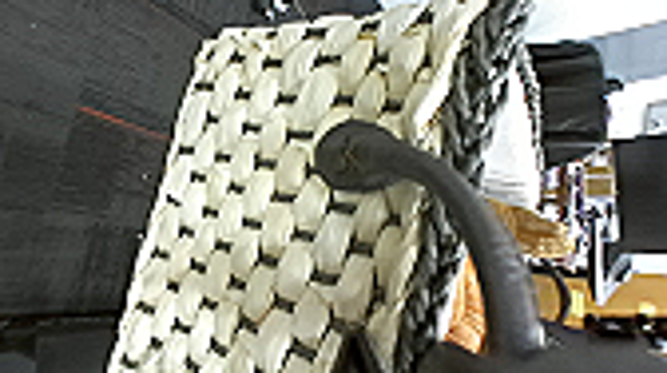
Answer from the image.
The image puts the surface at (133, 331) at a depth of 20.0 cm.
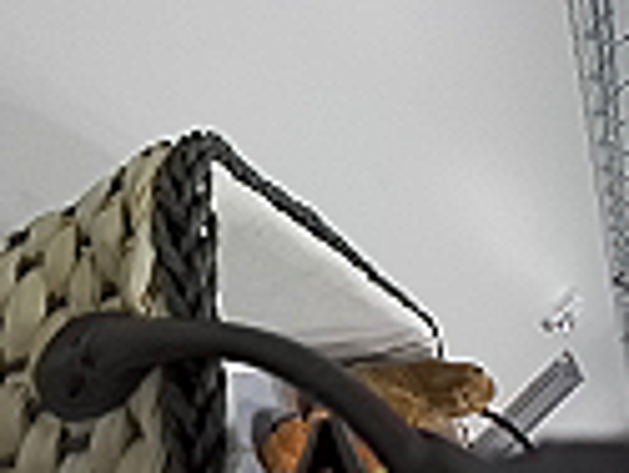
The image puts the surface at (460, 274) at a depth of 90.6 cm.
